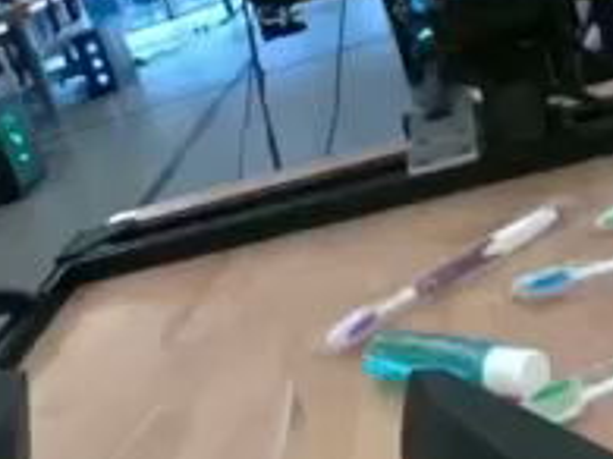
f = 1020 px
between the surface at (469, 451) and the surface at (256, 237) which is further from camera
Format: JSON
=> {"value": "surface at (256, 237)"}
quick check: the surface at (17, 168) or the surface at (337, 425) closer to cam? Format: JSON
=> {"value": "surface at (337, 425)"}
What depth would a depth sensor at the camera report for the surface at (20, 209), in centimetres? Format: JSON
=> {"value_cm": 483}
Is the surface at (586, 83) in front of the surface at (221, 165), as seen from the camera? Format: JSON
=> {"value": true}
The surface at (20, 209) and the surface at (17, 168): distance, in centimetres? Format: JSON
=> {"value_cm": 37}
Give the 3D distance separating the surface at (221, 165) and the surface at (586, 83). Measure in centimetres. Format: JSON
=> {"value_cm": 365}
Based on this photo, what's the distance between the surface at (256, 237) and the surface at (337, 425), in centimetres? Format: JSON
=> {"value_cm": 31}
